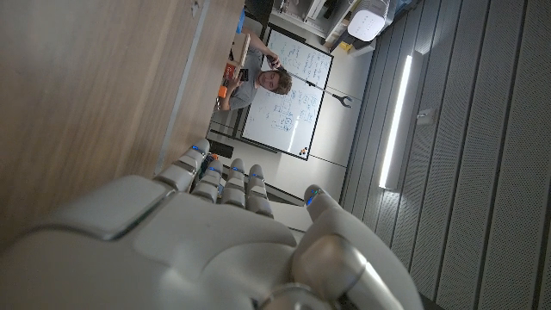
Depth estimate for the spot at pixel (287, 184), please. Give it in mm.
2430 millimetres
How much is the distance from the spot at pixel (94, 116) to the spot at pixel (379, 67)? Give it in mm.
2998 millimetres
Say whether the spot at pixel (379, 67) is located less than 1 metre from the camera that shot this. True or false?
False
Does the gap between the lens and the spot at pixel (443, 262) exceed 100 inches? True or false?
False
